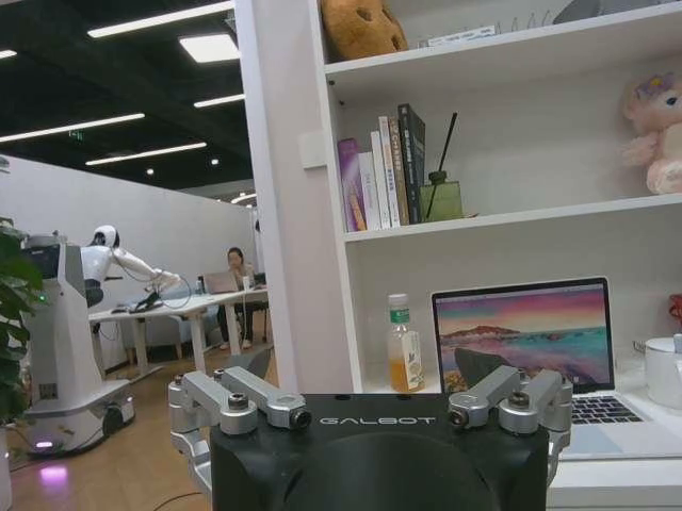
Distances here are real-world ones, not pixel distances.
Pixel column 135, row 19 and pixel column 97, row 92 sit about 2.11 meters from each other.
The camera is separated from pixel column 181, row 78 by 6.14 meters.
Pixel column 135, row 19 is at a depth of 4.34 meters.
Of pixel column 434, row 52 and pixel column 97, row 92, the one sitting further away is pixel column 97, row 92.
